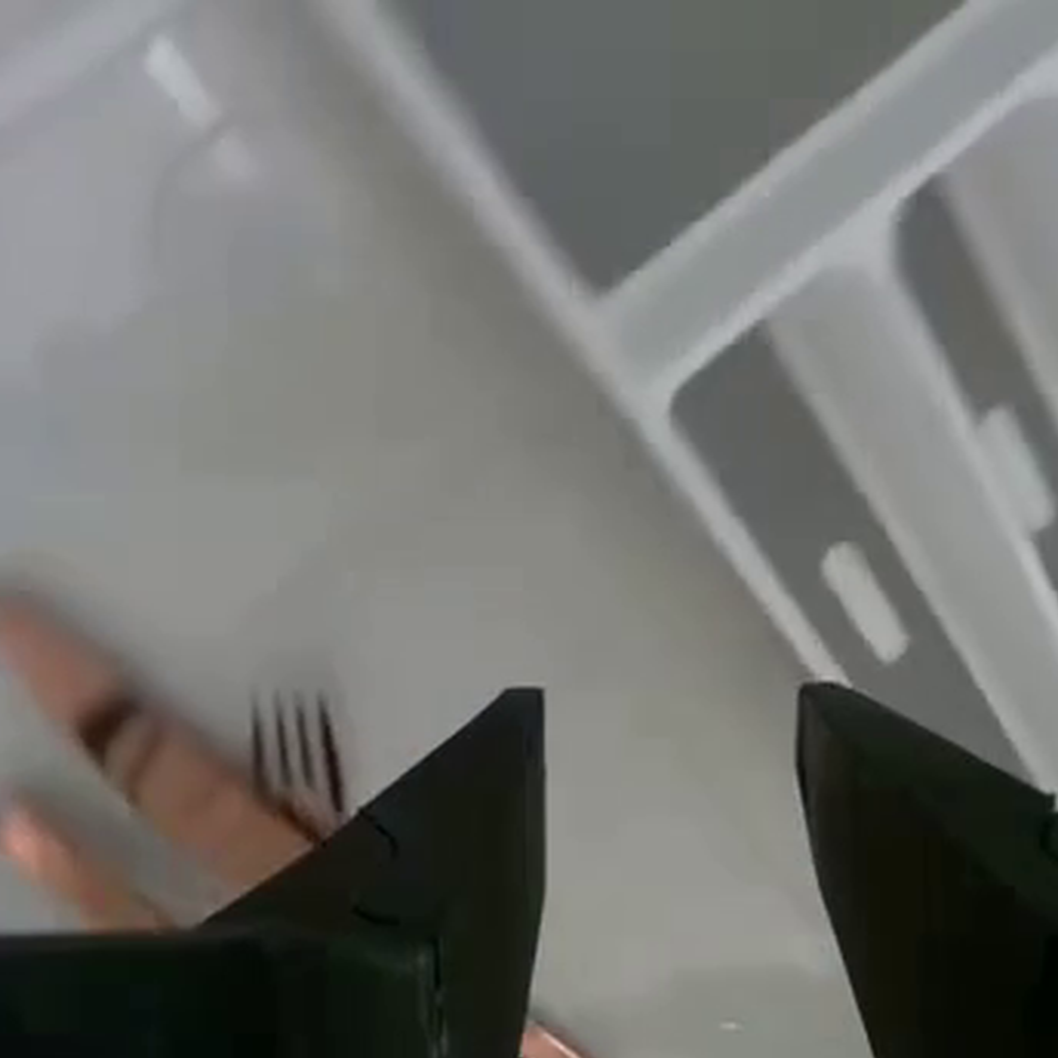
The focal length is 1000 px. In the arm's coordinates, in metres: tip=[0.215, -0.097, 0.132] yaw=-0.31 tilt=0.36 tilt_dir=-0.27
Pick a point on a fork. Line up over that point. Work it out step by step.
Fork: pixel (302, 755)
Going straight down, the gripper lands at: (414, 458)
Offset right in the picture ≈ -0.032 m
Offset up in the picture ≈ -0.072 m
Picture right, in the arm's axes = (cos(yaw), sin(yaw)) = (cos(-0.31), sin(-0.31)) = (0.952, -0.305)
Picture up, in the arm's axes = (-sin(yaw), cos(yaw)) = (0.305, 0.952)
Move = offset right * picture right + offset up * picture up = -0.032 * (0.952, -0.305) + (-0.072) * (0.305, 0.952) = (-0.052, -0.059) m
Target = tip + move = (0.215, -0.097) + (-0.052, -0.059) = (0.163, -0.156) m
Distance to move = sqrt((-0.052)^2 + (-0.059)^2) = 0.079 m
Already lined up (within 0.02 m)? 0.079 >= 0.02, so no
